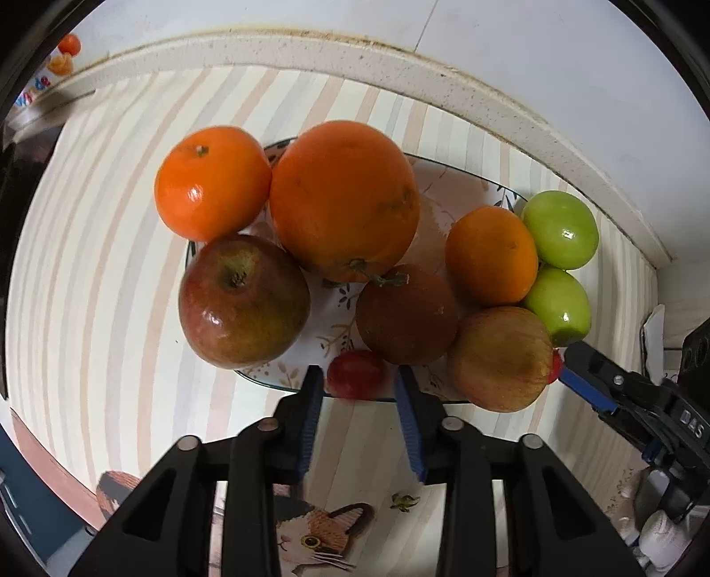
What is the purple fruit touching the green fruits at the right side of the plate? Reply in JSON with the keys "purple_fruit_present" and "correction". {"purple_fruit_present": false, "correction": "The fruit touching the green ones is not purple; it is orange or a mottled yellow-red."}
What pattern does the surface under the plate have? It has stripes in soft, pale colours.
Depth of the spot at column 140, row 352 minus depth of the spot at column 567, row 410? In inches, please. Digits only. -2.0
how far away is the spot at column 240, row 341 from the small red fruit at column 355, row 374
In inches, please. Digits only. 2.0
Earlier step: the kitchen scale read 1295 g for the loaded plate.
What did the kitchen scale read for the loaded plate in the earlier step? The kitchen scale read 1295 g.
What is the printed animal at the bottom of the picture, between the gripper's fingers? It is a cat.
